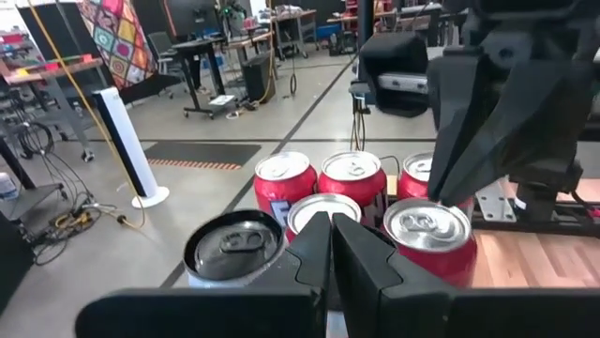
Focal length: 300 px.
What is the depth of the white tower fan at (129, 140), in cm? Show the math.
Physical size ≈ 92.9 cm
Edge pixels: (111, 87), (153, 205)
Apparent size = sqrt((153 - 111)^2 + (205 - 87)^2) = 125 px
Depth = focal length * physical size / apparent size = 300 * 92.9 / 125 = 223.0 cm
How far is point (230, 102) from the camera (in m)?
4.133
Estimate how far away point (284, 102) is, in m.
4.183
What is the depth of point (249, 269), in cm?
14.6
